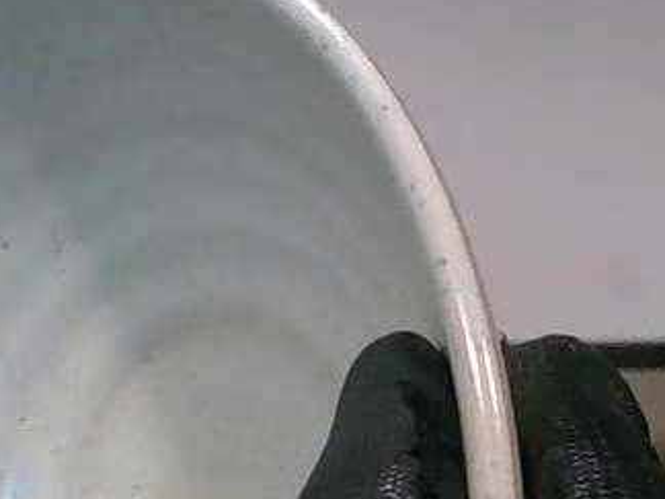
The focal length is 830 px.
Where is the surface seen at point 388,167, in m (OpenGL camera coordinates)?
(0.005, 0.008, -0.079)

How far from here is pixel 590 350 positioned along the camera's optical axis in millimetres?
79

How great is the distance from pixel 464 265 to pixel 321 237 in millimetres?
41

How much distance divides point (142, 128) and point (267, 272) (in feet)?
0.100

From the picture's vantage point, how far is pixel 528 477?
67mm

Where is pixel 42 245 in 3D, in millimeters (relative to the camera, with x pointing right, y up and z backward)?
(-51, 0, -153)

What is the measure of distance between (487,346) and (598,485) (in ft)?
0.051

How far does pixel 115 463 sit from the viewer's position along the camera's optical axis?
0.145 meters

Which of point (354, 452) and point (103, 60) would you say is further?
point (103, 60)

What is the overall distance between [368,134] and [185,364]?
0.232 feet

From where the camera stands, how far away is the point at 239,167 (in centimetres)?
12.4

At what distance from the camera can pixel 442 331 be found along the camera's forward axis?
0.075 m

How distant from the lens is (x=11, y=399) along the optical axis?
15.4 centimetres

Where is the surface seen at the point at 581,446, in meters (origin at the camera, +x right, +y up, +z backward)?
(0.020, -0.016, -0.064)

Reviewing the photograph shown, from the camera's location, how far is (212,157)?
0.418 feet

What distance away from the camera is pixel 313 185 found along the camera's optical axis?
0.112 meters

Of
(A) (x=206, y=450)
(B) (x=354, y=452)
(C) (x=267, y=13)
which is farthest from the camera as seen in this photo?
(A) (x=206, y=450)

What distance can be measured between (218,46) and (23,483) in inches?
3.45

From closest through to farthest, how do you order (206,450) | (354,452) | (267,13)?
(354,452), (267,13), (206,450)

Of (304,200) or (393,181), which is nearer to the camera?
(393,181)

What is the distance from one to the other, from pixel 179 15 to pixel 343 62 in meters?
0.038

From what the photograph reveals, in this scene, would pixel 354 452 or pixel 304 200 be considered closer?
pixel 354 452

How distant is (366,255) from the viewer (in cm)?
10.5
